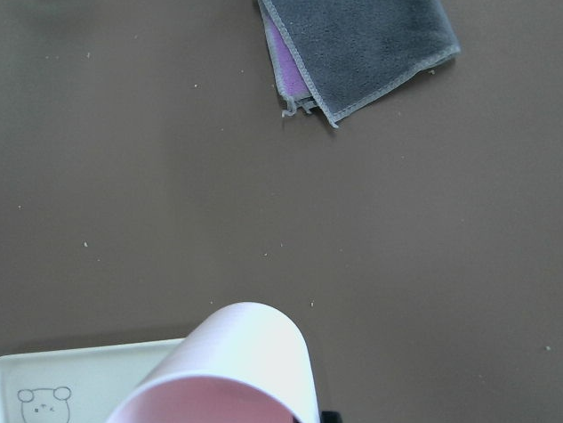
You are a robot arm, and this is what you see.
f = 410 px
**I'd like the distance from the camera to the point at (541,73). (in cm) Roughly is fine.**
Around 28 cm.

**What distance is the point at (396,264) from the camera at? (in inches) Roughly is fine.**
12 in.

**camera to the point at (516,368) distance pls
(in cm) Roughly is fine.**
It's 29 cm away.

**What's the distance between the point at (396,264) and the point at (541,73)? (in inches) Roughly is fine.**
I get 7 in.

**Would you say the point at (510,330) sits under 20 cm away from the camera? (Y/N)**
N.

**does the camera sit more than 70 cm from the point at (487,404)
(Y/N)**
N.

